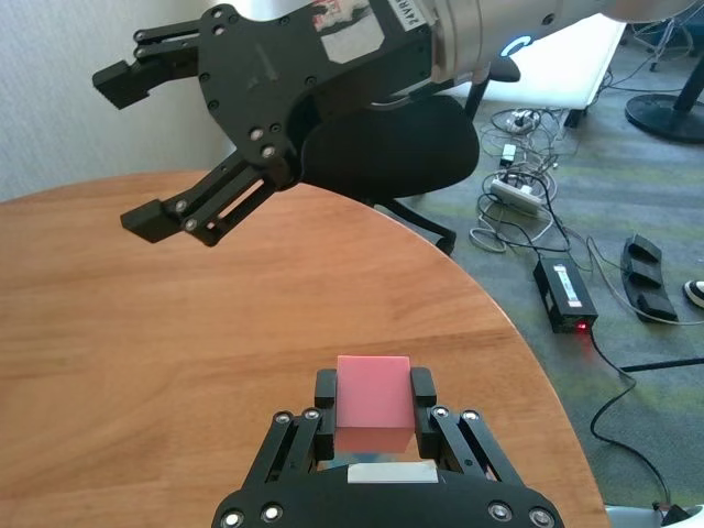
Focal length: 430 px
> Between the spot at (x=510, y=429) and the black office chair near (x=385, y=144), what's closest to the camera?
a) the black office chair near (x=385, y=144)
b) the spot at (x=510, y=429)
b
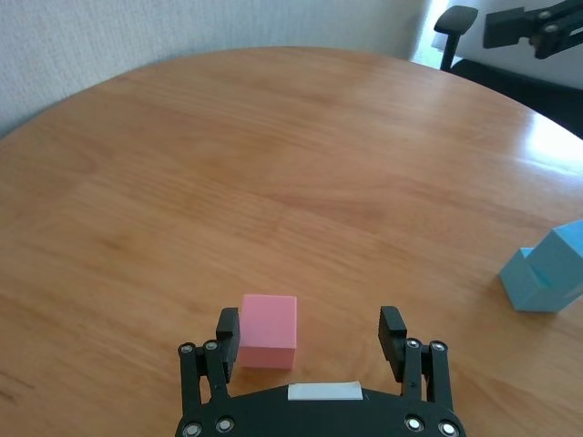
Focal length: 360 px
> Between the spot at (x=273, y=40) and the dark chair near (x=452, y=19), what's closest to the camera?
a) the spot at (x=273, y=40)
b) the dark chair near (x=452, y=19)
a
